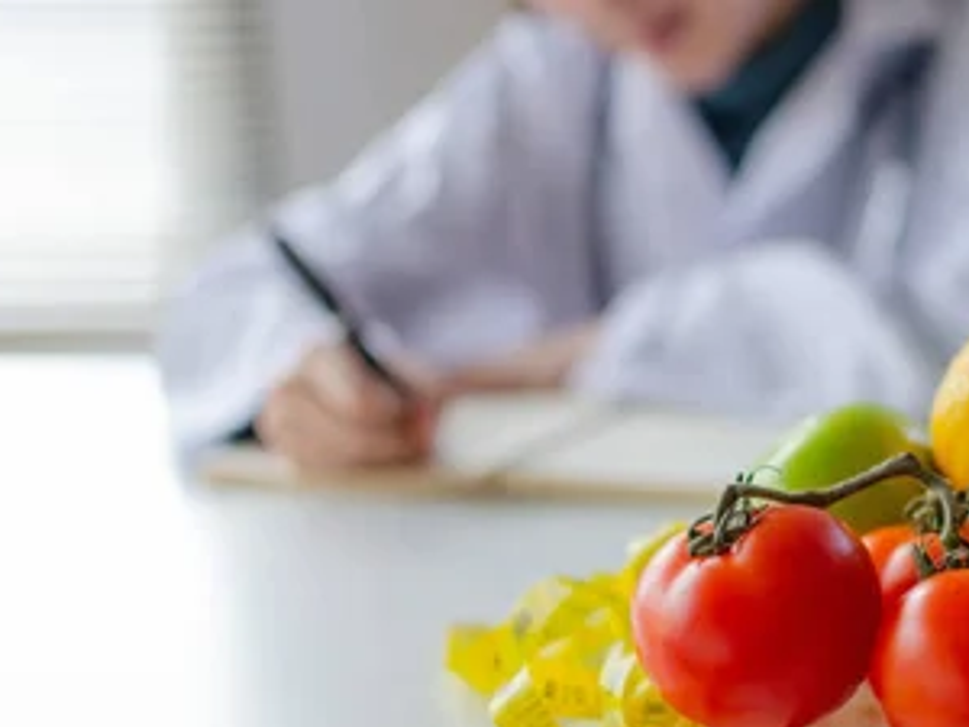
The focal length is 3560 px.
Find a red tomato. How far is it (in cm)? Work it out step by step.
Position in the image: (760, 625)
Endpoints: (647, 673), (873, 576)
Span in the image = sqrt((873 - 647)**2 + (673 - 576)**2) = 246 px
Physical span ~ 7.3 cm
Depth = focal length * physical span / span in the image = 3560 * 7.3 / 246 = 105.6 cm
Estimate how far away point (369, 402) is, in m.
1.523
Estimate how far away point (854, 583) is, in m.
1.057
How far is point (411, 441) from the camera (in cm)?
153.5
